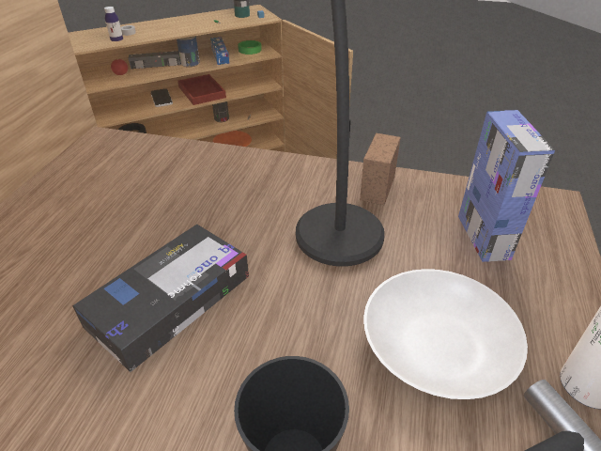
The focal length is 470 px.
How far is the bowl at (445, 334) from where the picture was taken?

52.0 cm.

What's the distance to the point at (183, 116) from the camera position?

211.7 cm.

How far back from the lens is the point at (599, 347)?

41.6 cm.

